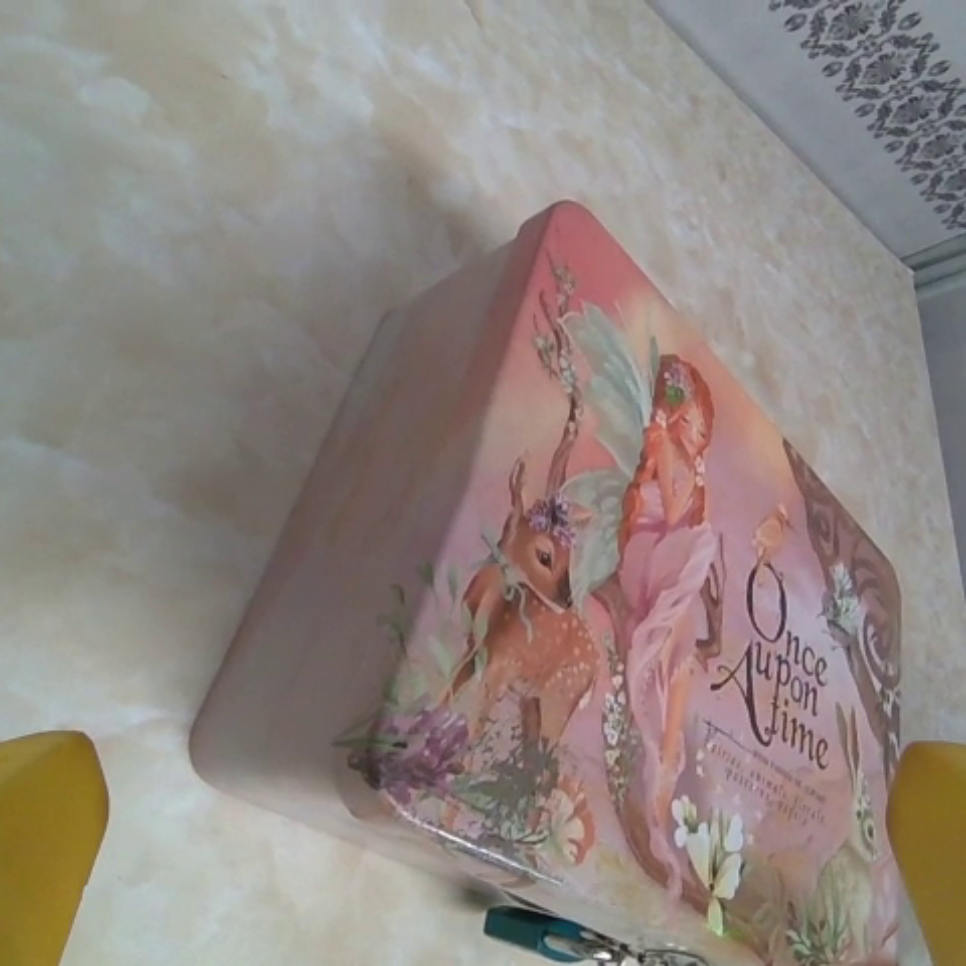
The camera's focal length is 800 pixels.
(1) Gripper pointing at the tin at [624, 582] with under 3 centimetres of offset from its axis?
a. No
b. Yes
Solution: a
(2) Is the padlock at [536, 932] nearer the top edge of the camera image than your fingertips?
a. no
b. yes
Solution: a
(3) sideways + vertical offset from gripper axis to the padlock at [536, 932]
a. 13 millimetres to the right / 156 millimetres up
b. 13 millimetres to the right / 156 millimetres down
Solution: b
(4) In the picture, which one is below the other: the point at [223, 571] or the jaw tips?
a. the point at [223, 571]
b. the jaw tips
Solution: b
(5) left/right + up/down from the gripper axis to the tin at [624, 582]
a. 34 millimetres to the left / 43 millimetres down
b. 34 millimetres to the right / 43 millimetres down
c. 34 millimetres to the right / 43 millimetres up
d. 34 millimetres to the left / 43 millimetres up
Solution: b
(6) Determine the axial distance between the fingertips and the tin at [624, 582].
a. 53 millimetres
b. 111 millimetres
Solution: b
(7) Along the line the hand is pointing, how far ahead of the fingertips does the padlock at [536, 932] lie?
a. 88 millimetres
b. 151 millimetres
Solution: a
